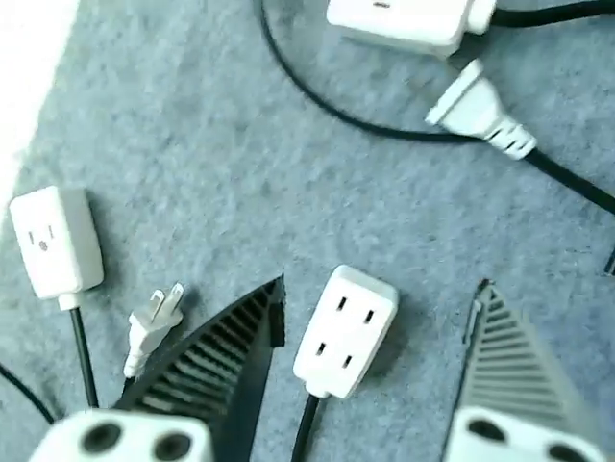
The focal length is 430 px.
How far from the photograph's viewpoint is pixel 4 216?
0.777 feet

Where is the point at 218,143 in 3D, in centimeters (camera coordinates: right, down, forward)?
(-4.1, -4.1, 20.1)

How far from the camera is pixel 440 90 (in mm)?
174

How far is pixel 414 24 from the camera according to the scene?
0.154 meters

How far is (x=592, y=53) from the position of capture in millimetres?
160

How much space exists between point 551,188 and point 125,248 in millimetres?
196

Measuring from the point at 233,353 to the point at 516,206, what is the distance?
13.0 centimetres

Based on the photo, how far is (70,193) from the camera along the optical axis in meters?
0.211

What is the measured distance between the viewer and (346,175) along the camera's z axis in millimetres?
188

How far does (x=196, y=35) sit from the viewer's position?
0.197 metres

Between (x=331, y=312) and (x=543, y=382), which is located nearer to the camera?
(x=543, y=382)

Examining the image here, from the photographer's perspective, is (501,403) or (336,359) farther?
(336,359)

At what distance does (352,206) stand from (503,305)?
8.7cm

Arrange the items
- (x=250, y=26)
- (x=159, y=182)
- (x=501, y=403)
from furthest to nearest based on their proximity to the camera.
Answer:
(x=159, y=182) > (x=250, y=26) > (x=501, y=403)

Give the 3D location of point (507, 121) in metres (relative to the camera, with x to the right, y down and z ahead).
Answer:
(0.074, -0.041, 0.162)

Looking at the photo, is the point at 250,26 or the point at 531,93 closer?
the point at 531,93

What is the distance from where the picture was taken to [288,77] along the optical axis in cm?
18.9

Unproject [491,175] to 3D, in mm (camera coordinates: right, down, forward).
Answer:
(73, -22, 174)

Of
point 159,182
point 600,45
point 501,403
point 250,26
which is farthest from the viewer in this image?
point 159,182

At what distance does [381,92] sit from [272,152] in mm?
54

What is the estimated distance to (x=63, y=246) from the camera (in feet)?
0.668

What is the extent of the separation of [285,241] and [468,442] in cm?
13.8

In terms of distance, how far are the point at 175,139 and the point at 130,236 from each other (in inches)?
2.16
